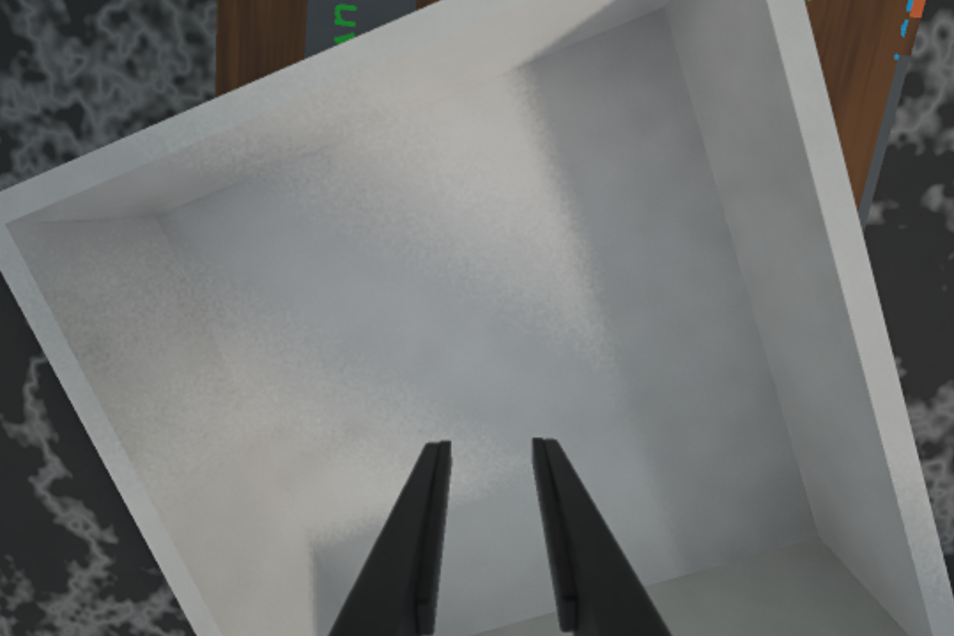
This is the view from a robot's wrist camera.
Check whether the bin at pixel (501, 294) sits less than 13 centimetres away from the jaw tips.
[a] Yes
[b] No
a
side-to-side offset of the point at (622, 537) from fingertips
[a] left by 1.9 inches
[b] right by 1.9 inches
b
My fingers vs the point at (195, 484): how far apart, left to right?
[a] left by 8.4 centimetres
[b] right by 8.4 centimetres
a
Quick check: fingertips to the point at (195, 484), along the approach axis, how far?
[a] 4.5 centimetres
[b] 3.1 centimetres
b
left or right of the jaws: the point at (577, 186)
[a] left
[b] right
b
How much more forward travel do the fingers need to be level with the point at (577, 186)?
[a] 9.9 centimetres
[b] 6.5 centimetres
b
